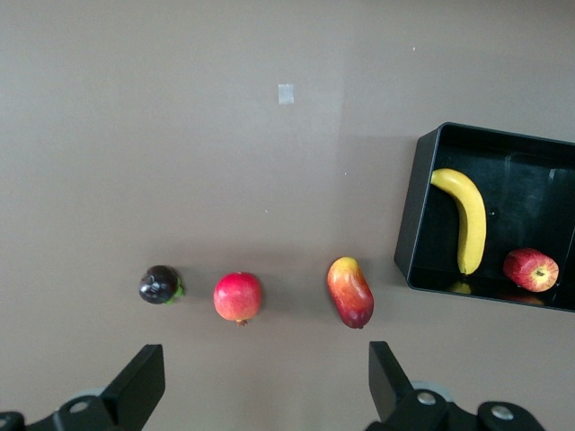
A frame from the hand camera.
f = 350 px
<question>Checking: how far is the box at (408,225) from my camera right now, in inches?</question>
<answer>I'd say 21.4in.</answer>
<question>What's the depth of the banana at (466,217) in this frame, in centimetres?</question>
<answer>Looks like 55.7cm.</answer>
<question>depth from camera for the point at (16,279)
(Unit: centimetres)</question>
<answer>It's roughly 60.0cm from the lens.</answer>
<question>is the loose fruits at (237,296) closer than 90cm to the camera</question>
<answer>yes</answer>
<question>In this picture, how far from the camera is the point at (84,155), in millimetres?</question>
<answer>I'd say 568mm.</answer>
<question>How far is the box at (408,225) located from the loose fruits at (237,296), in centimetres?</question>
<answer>28.8cm or so.</answer>
